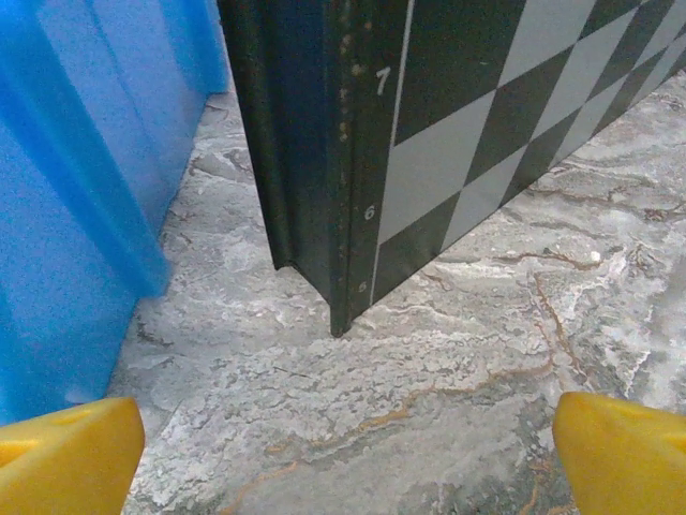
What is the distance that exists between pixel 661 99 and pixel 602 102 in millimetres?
93

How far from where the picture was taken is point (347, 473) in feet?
0.43

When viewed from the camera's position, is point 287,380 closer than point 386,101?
No

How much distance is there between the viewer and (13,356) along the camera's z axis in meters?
0.10

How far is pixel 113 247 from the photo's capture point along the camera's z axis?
137 millimetres

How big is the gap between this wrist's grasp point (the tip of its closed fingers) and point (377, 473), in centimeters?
5.3

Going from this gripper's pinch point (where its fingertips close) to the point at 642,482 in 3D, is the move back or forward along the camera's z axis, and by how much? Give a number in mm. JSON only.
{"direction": "back", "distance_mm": 25}

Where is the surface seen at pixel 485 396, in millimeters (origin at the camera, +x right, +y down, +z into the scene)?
(50, 49, 147)

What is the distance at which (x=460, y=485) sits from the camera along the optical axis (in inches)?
5.16

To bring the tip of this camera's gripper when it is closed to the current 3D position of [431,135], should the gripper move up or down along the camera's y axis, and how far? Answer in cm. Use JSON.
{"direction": "up", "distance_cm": 6.7}

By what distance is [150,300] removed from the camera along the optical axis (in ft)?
0.55

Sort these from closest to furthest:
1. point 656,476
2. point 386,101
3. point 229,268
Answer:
point 656,476 → point 386,101 → point 229,268

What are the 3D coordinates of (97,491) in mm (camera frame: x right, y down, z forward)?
(-47, 44, 79)

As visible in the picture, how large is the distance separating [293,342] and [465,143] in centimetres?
9.3

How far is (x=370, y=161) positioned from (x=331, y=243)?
1.20 inches

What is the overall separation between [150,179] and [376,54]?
0.422ft

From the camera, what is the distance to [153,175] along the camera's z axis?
174 mm

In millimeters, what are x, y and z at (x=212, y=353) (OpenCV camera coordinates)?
(-49, 35, 155)

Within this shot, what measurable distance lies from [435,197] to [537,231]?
0.08m

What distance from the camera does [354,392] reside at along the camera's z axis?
5.81 inches

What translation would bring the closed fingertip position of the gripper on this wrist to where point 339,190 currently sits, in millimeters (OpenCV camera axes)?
(-2, -52, 9)

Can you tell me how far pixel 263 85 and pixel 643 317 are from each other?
0.549 ft

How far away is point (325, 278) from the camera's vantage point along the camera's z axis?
154 mm

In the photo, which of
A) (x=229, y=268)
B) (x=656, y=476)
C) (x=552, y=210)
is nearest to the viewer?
(x=656, y=476)

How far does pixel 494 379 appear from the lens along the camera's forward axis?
151 mm

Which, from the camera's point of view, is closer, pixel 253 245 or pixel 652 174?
pixel 253 245

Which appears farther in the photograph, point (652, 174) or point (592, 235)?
point (652, 174)
